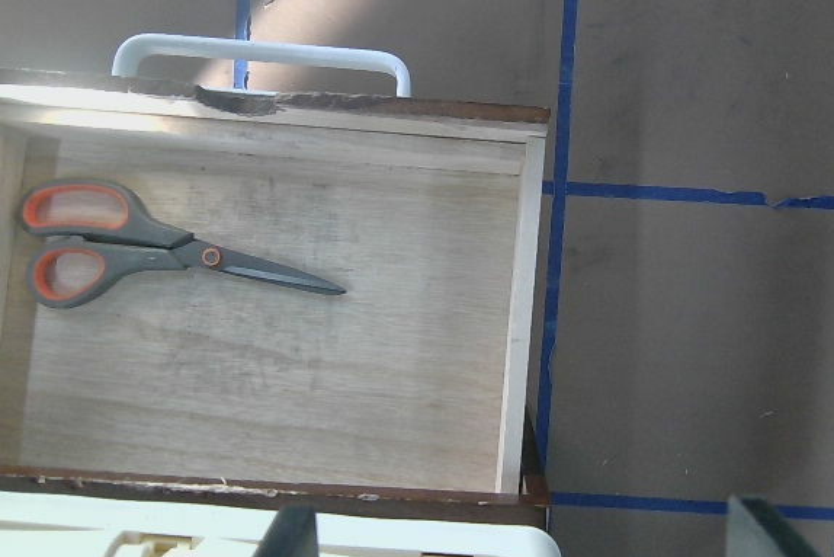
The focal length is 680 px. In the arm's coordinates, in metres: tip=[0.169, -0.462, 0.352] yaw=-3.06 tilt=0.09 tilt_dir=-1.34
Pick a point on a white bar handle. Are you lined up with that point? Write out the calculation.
White bar handle: pixel (143, 45)
Spot straight below the gripper: (498, 365)
Gap right in the image ≈ -0.191 m
Gap up in the image ≈ 0.182 m
Image right, in the arm's axes = (cos(yaw), sin(yaw)) = (cos(-3.06), sin(-3.06)) = (-0.997, -0.082)
Image up, in the arm's axes = (-sin(yaw), cos(yaw)) = (0.082, -0.997)
Move = gap right · image right + gap up · image up = -0.191 · (-0.997, -0.082) + 0.182 · (0.082, -0.997) = (0.205, -0.166) m
New position = tip + move = (0.169, -0.462) + (0.205, -0.166) = (0.374, -0.628) m
Distance to move = √(0.205² + (-0.166)²) = 0.264 m
Lined up (within 0.02 m)? 0.264 ≥ 0.02, so no
